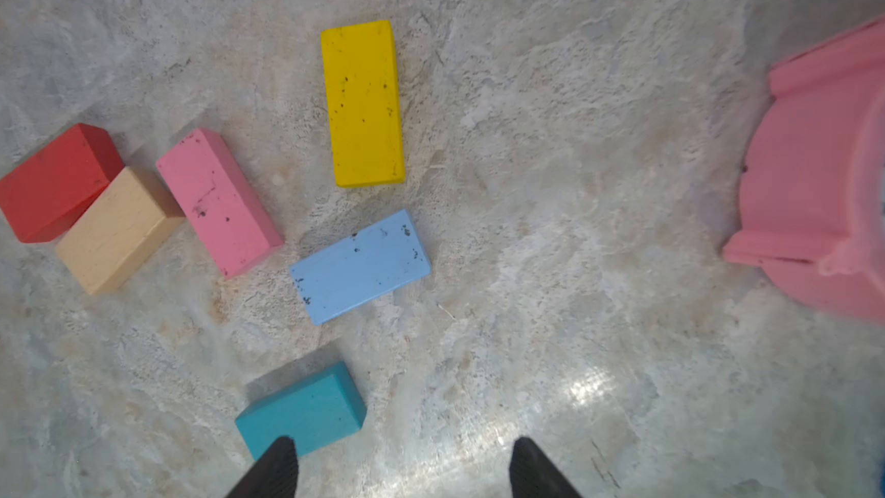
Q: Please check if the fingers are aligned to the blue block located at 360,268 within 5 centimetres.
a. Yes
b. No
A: a.
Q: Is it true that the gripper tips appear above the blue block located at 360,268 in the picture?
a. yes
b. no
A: b.
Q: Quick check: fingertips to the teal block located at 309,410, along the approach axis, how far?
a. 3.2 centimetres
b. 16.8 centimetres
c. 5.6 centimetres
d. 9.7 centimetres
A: c.
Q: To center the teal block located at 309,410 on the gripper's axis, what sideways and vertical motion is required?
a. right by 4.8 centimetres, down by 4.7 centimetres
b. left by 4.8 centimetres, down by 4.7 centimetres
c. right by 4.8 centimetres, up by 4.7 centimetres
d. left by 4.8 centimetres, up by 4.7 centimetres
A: b.
